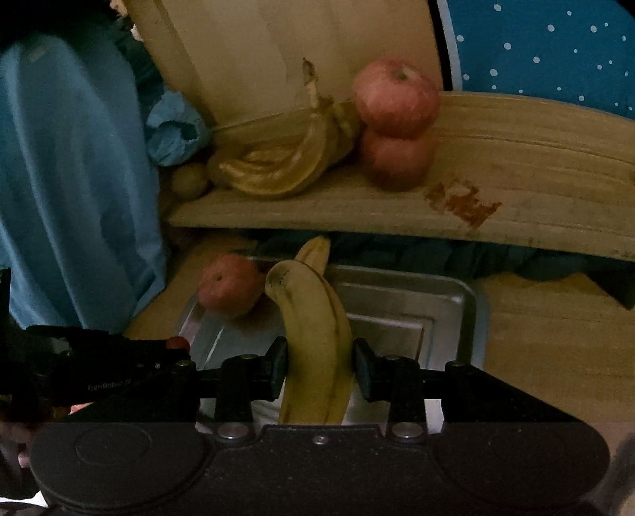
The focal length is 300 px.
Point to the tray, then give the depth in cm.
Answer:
(449,310), 24.3 cm

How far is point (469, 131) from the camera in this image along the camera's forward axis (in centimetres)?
23.7

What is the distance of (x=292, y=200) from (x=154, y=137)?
22.3 centimetres

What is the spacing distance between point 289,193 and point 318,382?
0.685 ft

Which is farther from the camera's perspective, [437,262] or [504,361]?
[437,262]

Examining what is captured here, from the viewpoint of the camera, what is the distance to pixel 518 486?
1.31 inches

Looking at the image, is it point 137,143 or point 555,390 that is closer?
point 555,390

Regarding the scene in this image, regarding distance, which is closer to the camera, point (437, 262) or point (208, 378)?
point (208, 378)

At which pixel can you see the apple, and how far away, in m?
(229,289), 0.269 m

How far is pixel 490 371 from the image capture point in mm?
201

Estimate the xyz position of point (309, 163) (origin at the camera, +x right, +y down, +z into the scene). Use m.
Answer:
(-0.010, -0.102, 0.258)

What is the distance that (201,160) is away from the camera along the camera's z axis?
14.09 inches

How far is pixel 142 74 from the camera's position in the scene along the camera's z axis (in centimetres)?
32.1

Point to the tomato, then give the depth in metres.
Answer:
(177, 342), 0.240 metres

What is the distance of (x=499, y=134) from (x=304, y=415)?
0.285 metres

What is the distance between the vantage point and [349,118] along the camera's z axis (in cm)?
23.6

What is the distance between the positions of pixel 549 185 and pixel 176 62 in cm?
45.5

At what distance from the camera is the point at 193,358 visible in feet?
0.977

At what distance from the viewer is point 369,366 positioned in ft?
0.351

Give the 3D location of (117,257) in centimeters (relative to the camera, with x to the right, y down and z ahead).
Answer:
(-28.0, -2.3, 34.0)
